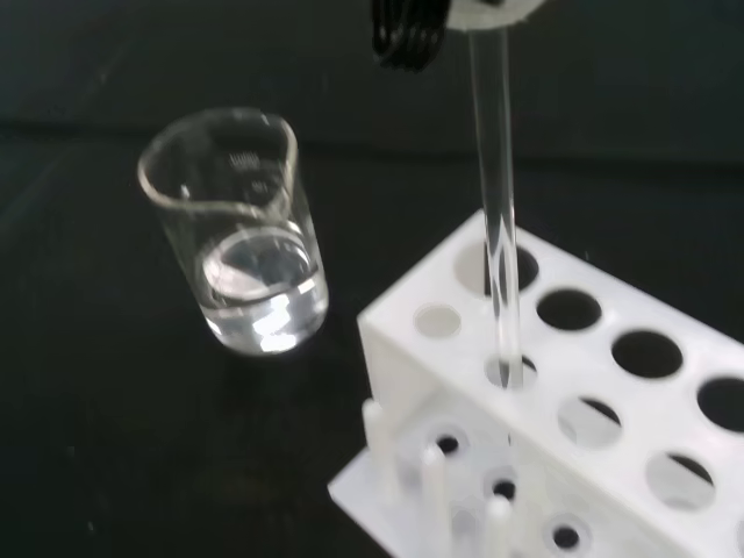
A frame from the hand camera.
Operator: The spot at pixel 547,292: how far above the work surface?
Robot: 8.9 centimeters
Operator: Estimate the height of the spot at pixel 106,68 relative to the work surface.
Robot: 0.0 centimeters
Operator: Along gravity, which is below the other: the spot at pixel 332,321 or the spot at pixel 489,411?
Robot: The spot at pixel 332,321
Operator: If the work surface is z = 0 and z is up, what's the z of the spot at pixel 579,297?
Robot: 8.4 centimeters
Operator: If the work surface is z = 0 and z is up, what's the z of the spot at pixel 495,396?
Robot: 9.0 centimeters
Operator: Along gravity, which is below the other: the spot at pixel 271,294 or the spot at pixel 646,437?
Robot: The spot at pixel 271,294
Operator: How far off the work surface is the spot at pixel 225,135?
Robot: 8.9 centimeters
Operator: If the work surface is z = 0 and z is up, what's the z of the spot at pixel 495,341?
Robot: 8.9 centimeters
